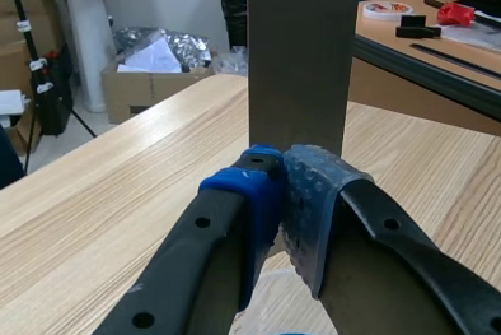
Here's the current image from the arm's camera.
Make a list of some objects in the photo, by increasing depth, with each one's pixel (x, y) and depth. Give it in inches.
- red plastic clip: [454, 13]; 33.1 in
- white tape roll: [379, 10]; 36.4 in
- cardboard box: [18, 134]; 80.5 in
- cardboard box: [126, 94]; 88.2 in
- clear plastic bag: [237, 61]; 90.2 in

